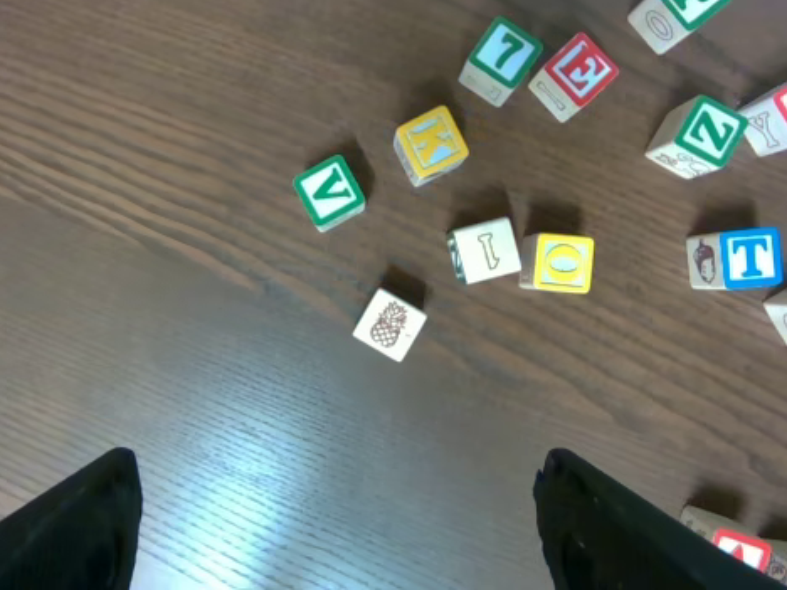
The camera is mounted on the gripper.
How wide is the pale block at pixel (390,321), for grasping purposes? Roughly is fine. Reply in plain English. Measured across, the pale block at pixel (390,321) comes to 30 millimetres.
